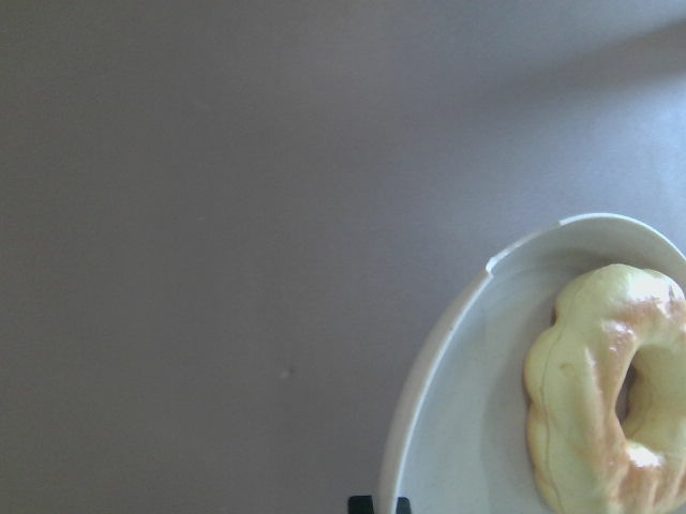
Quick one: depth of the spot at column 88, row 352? Roughly 19.1 cm.
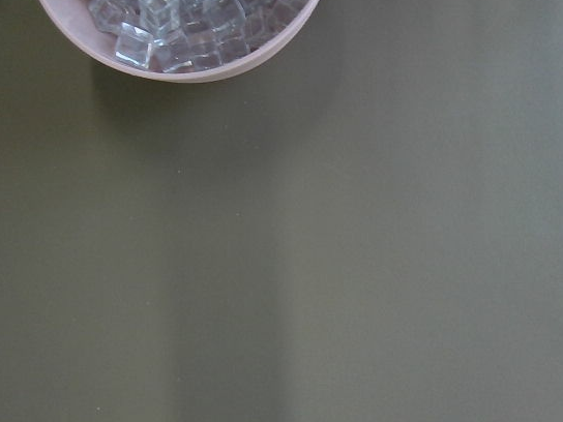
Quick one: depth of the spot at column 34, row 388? Roughly 39.5 cm.
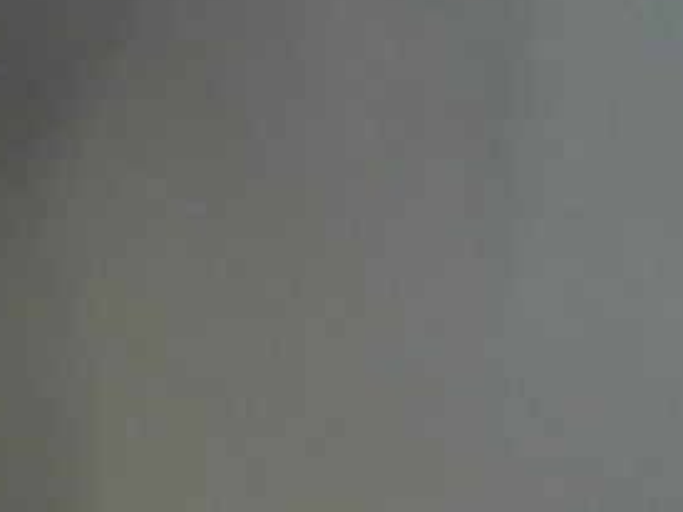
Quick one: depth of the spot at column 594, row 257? Roughly 35.7 cm.
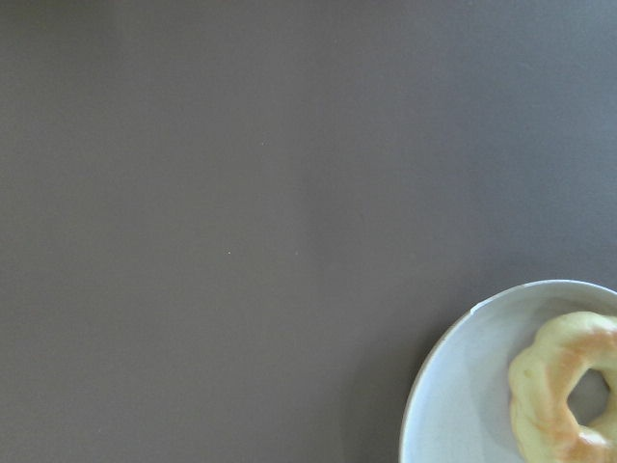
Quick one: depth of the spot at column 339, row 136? Roughly 31.2 cm.
